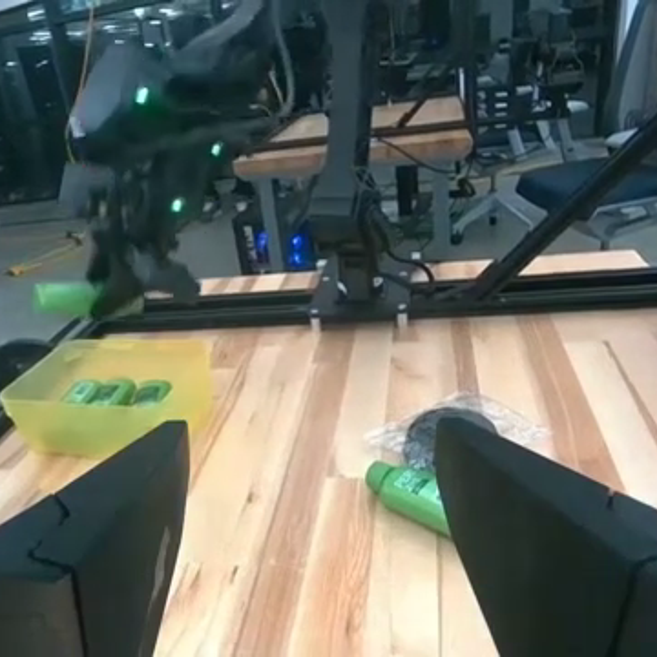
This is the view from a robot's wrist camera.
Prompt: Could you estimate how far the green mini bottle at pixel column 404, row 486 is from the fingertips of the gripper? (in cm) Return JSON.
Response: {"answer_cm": 35.0}

